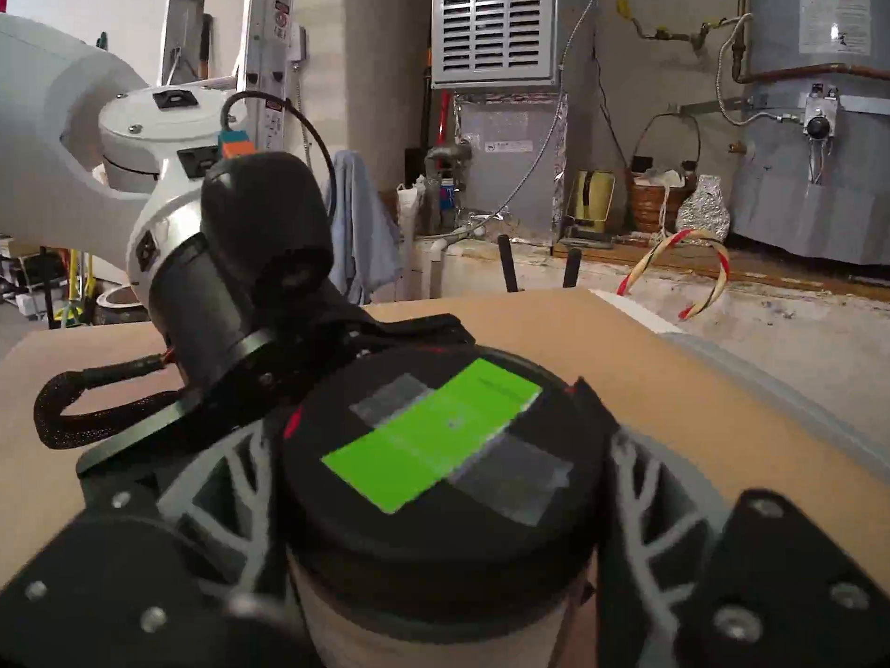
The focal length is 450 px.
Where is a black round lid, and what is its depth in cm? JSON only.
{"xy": [492, 542], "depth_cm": 7.4}
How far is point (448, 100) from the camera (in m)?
1.607
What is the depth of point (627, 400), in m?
0.250
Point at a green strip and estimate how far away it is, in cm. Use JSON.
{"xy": [392, 464], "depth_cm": 8.7}
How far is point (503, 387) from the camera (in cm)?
10.8
